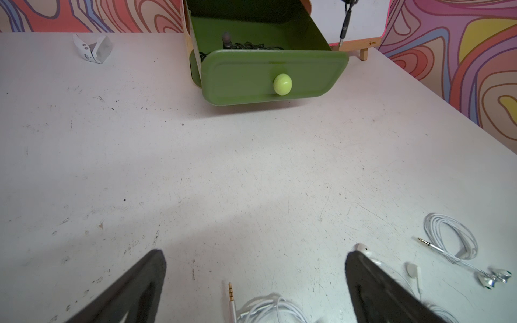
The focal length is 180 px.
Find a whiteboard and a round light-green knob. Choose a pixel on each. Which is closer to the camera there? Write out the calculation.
Whiteboard: at (367, 26), depth ≈ 49.8 cm
Round light-green knob: at (282, 83), depth ≈ 22.3 cm
Depths: 22.3 < 49.8
Answer: round light-green knob
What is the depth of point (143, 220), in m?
0.202
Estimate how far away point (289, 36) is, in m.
0.339
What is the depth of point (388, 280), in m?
0.072
